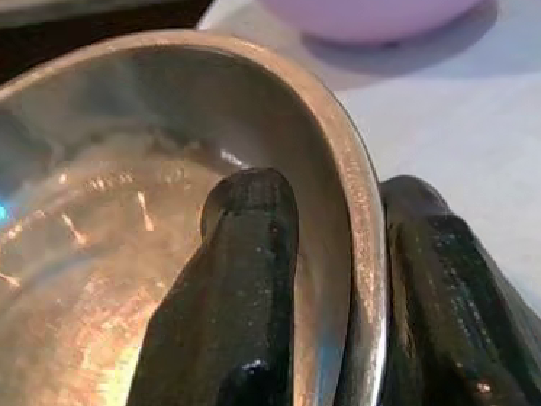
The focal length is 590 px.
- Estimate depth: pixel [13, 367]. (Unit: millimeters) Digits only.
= 154
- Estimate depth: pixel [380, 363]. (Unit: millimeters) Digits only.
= 70
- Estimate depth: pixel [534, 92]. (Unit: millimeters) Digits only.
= 192
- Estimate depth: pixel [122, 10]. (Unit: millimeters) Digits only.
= 428
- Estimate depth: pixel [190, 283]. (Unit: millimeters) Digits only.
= 72
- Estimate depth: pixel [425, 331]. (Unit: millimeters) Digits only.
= 66
